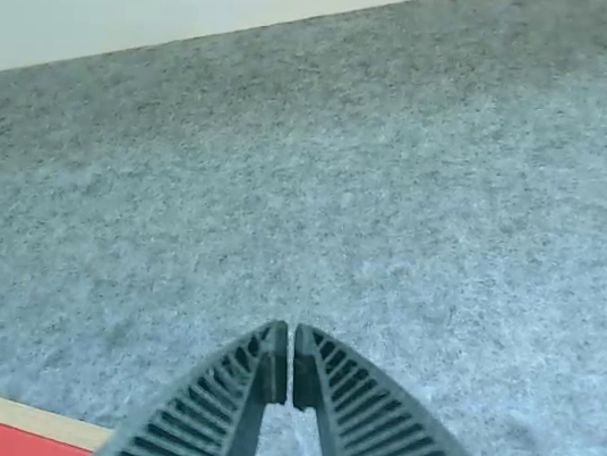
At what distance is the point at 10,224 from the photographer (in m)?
0.299

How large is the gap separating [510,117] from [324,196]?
0.113m

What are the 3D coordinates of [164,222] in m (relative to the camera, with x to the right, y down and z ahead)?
(-0.075, -0.003, 0.280)

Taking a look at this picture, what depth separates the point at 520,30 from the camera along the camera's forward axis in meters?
0.324

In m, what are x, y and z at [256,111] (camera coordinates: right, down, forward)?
(-0.029, -0.072, 0.321)

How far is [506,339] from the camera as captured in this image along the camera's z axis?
8.25 inches

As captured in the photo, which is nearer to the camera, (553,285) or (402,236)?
(553,285)

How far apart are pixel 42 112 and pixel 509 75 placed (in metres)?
0.304

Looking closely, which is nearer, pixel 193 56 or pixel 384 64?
pixel 384 64

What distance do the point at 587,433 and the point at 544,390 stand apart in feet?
0.066

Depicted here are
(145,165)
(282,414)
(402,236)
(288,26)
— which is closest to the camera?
(282,414)

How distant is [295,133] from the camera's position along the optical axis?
11.96 inches

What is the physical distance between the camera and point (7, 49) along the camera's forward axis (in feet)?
1.261

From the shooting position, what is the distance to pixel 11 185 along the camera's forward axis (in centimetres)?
31.8

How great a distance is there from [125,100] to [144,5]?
70 millimetres

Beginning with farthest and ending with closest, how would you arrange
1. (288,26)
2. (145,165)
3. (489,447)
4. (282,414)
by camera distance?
1. (288,26)
2. (145,165)
3. (282,414)
4. (489,447)

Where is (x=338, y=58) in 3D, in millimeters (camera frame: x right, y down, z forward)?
(23, -111, 338)

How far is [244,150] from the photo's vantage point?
0.303 metres

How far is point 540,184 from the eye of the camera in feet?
0.828

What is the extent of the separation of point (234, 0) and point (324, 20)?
6.3cm

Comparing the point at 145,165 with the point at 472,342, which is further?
the point at 145,165

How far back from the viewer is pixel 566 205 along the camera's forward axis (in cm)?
24.3
